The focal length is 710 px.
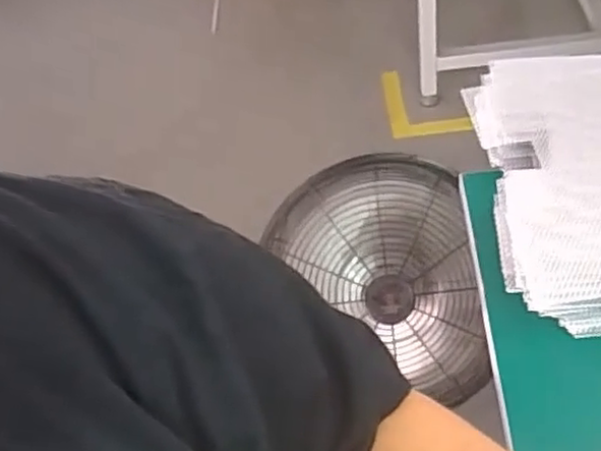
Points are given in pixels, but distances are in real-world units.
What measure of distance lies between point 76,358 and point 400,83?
180.2 centimetres

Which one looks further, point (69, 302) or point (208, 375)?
point (208, 375)

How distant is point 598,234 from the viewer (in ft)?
1.67

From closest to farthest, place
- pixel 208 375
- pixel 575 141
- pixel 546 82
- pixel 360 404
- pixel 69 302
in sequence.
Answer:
pixel 69 302, pixel 208 375, pixel 360 404, pixel 575 141, pixel 546 82

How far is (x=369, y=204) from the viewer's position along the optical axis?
1.15 m

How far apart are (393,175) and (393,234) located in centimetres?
9.5

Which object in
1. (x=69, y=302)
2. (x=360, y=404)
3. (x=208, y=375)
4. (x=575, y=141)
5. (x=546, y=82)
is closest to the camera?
(x=69, y=302)

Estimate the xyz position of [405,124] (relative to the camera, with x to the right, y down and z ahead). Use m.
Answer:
(0.279, -0.260, 1.861)

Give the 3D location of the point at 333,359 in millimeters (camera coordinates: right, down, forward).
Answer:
(16, 65, 340)

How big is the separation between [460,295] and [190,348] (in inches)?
36.45

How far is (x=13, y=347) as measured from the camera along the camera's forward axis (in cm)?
22.3

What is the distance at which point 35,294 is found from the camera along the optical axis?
9.25 inches

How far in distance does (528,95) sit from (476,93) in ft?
0.19

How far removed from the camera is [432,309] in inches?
44.68

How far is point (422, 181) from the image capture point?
1158 millimetres

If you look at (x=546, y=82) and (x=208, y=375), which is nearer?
(x=208, y=375)

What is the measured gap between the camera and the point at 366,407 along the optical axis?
340 mm

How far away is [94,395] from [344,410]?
0.13 m

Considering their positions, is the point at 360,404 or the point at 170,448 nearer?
the point at 170,448

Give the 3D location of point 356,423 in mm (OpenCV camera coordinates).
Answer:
(27, 94, 329)

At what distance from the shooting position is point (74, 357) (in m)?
0.23

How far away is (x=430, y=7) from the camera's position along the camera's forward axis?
68.19 inches

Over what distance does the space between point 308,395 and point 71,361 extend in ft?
0.36
